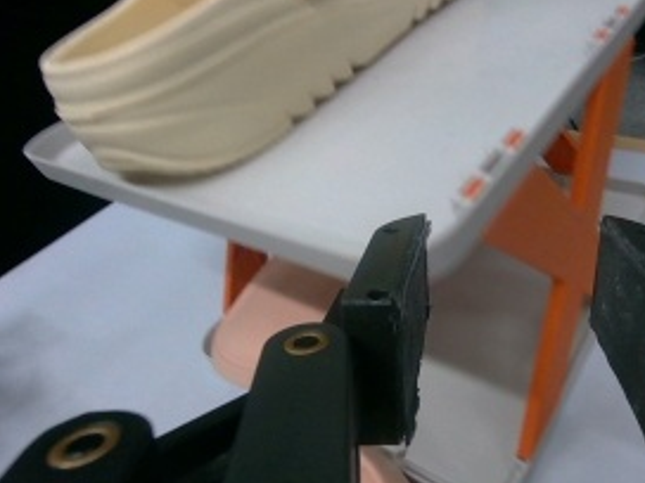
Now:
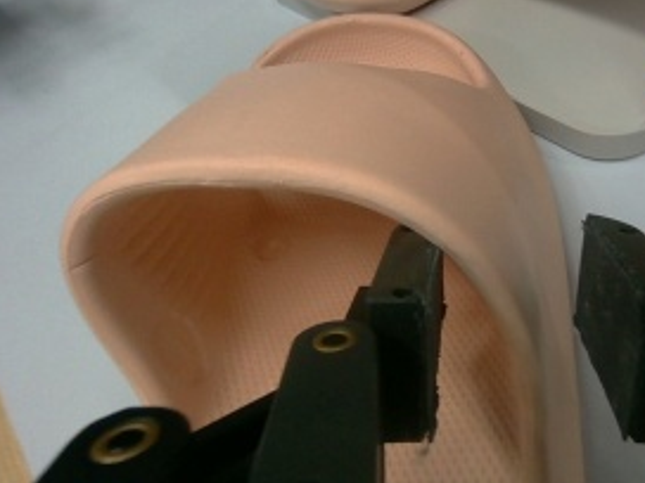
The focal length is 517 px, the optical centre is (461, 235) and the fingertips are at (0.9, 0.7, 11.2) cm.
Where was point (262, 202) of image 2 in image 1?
out of view
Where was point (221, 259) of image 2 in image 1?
out of view
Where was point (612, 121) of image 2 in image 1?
[485, 480]
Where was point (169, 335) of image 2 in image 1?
out of view
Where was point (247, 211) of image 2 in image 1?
out of view
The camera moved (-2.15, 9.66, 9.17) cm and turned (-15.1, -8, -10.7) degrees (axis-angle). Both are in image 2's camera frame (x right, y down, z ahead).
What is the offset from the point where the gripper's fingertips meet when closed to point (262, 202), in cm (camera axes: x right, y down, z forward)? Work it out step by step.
Match in image 1: out of view, so can't triangulate
Depth by eye ≈ 15.8 cm
Right of the camera = (x - centre x) × depth / focal length = (262 - 461) × 15.8 / 517 = -6.1 cm
Down from the camera = (y - centre y) × depth / focal length = (202 - 235) × 15.8 / 517 = -1.0 cm
From the fingertips = (right, down, depth) - fingertips = (-6.1, -1.0, 15.8) - (0.9, 0.7, 11.2) = (-7.0, -1.7, 4.6) cm
Between the fingers? no
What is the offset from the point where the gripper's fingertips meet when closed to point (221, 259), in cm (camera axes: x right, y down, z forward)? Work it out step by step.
Match in image 1: out of view, so can't triangulate
Depth by eye ≈ 14.5 cm
Right of the camera = (x - centre x) × depth / focal length = (221 - 461) × 14.5 / 517 = -6.7 cm
Down from the camera = (y - centre y) × depth / focal length = (259 - 235) × 14.5 / 517 = 0.7 cm
From the fingertips = (right, down, depth) - fingertips = (-6.7, 0.7, 14.5) - (0.9, 0.7, 11.2) = (-7.6, 0.0, 3.3) cm
Between the fingers? no
